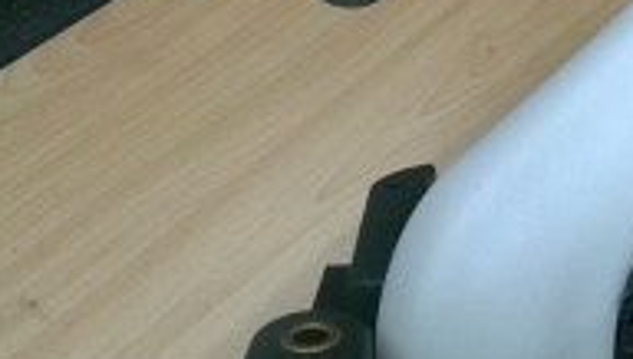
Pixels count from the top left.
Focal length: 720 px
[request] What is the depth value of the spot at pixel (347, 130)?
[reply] It's roughly 15.2 in from the lens.
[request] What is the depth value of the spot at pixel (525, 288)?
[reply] It's roughly 3.3 in from the lens.
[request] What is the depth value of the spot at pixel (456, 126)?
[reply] It's roughly 15.0 in from the lens.
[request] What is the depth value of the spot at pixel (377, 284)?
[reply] It's roughly 3.6 in from the lens.
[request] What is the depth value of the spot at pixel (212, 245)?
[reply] It's roughly 14.0 in from the lens.
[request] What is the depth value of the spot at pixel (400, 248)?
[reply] It's roughly 3.6 in from the lens.
